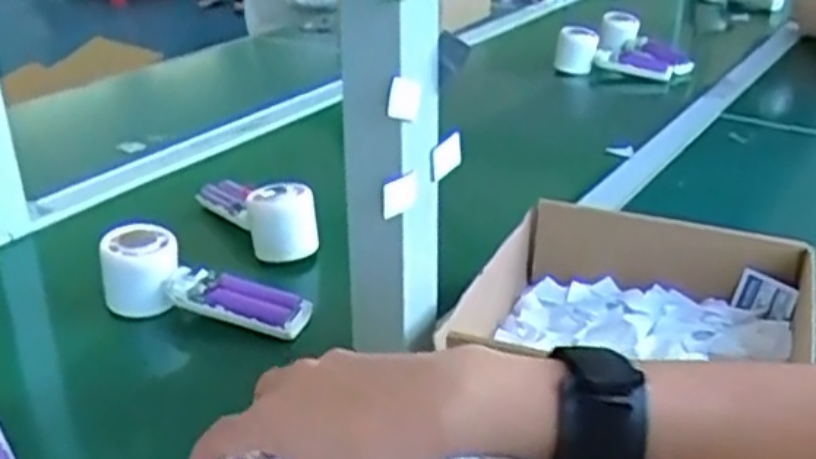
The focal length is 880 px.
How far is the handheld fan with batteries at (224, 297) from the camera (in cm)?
67.1
